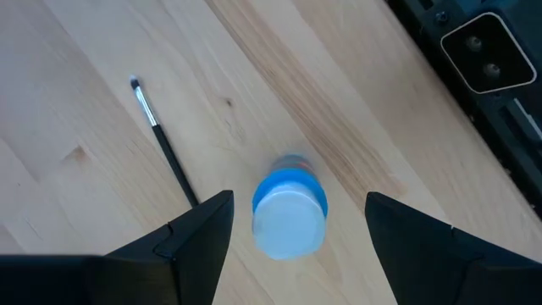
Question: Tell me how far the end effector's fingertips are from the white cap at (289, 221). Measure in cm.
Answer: The gap is 1.3 cm.

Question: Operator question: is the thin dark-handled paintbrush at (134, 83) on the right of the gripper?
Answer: No

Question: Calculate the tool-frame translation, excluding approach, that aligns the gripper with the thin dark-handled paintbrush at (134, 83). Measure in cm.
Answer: The gripper should go 11.1 cm to the left and 3.7 cm up.

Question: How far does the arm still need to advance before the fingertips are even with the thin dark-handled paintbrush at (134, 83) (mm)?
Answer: That'd be 106 mm.

